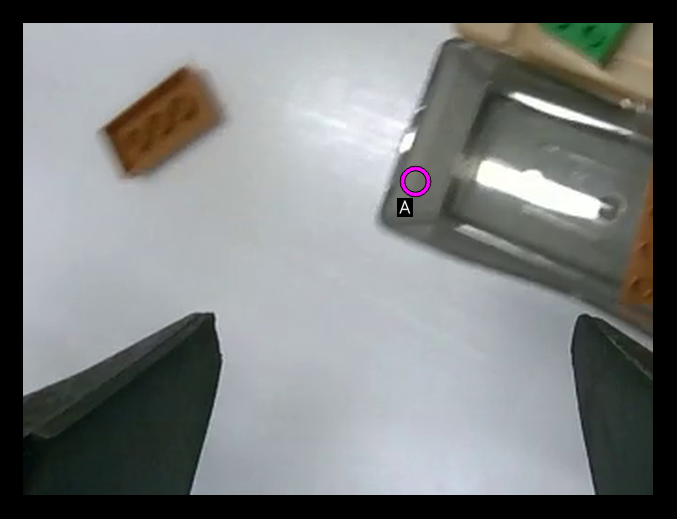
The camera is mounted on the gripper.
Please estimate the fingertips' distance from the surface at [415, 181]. 157 mm.
